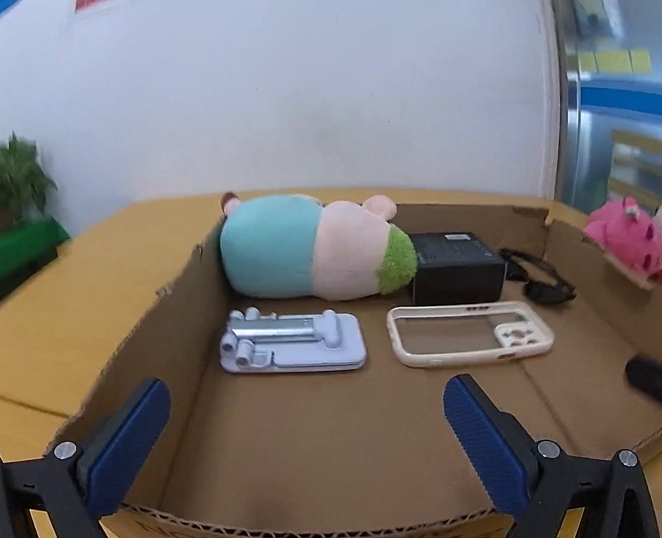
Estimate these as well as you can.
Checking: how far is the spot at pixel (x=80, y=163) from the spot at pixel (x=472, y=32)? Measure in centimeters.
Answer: Approximately 126 cm.
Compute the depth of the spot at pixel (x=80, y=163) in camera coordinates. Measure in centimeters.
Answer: Approximately 78 cm.
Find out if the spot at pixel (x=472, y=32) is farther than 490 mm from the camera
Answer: Yes.
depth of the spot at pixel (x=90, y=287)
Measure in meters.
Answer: Approximately 0.38 m.
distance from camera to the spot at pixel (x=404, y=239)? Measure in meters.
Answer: Approximately 0.31 m.
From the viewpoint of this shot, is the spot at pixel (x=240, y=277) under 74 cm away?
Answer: Yes.
